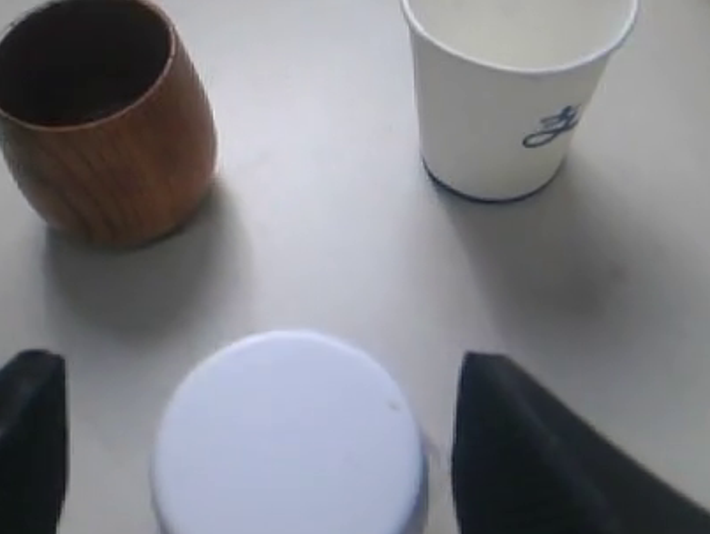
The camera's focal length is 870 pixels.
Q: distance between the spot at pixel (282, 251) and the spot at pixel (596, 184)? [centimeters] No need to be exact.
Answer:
Straight line: 12 cm.
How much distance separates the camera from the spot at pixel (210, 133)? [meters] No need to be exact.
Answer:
Maybe 0.31 m.
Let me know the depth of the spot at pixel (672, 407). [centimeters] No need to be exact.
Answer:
29 cm from the camera.
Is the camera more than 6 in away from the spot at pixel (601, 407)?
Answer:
yes
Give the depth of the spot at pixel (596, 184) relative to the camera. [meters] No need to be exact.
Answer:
It's roughly 0.34 m from the lens.
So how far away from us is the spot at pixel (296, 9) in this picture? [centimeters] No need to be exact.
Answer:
That's 40 cm.
